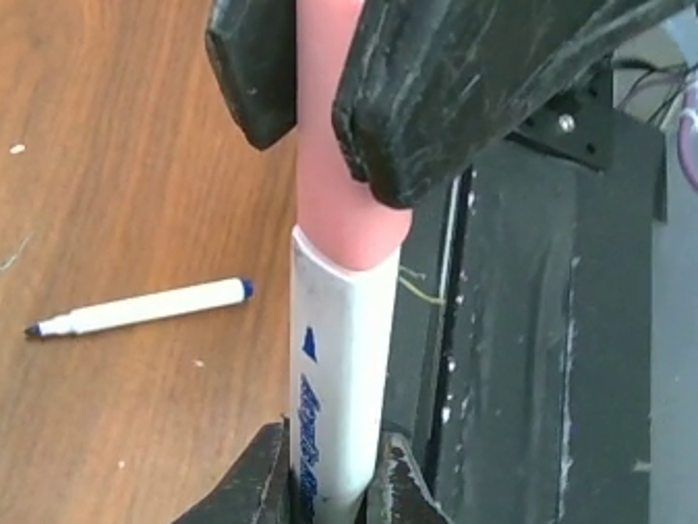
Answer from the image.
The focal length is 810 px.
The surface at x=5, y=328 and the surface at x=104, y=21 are 5.9 in apart.
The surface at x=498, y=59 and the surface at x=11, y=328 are 10.5 in apart.
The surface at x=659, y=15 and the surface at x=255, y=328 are 10.5 in apart.
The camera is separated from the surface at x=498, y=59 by 2.8 in.
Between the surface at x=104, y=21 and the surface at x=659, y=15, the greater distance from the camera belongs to the surface at x=104, y=21.
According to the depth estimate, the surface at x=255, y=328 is 13.1 in from the camera.
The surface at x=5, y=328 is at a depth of 11.6 in.
